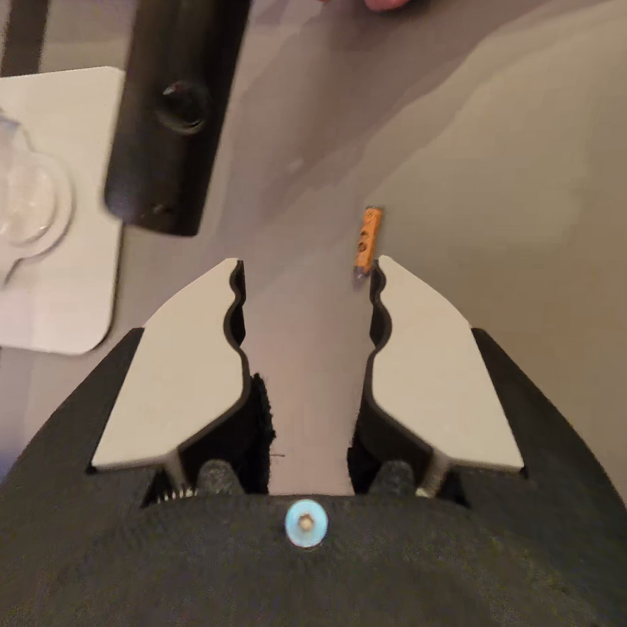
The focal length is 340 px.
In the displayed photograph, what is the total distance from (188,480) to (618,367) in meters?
0.222

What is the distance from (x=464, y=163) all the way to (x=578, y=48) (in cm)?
8.8

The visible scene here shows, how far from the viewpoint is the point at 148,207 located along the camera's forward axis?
0.142 metres

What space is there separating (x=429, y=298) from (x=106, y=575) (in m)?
0.092

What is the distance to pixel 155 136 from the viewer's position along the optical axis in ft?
0.440

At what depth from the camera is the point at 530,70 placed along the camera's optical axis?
0.638 ft

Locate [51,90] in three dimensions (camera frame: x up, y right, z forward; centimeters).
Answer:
(18.6, -21.6, 26.3)

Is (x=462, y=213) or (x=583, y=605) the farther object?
(x=462, y=213)

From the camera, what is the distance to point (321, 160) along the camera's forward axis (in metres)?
0.221

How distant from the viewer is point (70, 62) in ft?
0.866

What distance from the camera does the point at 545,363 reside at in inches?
7.69

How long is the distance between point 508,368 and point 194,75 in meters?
0.154

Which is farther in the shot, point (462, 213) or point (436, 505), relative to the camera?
point (462, 213)

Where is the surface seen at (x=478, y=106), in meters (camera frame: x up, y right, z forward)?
(0.128, 0.101, 0.201)

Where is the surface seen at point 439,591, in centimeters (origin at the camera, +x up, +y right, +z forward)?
(-3.4, 1.6, 4.6)

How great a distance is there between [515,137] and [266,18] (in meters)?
0.191

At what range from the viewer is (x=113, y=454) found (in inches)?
2.49

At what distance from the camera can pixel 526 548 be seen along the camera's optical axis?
50mm

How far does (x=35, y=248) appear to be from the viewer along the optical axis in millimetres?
259

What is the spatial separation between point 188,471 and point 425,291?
79 mm

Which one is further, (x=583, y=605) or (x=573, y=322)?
(x=573, y=322)
